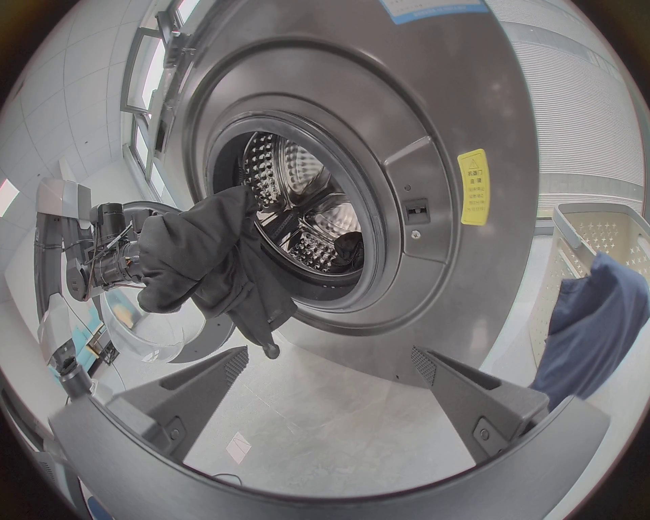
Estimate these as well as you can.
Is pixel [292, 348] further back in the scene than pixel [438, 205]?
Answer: yes
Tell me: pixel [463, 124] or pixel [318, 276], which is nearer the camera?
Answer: pixel [463, 124]
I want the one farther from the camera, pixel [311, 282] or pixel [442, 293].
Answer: pixel [311, 282]
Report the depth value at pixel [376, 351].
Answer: 0.315 m
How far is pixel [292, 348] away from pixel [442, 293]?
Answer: 0.610 m
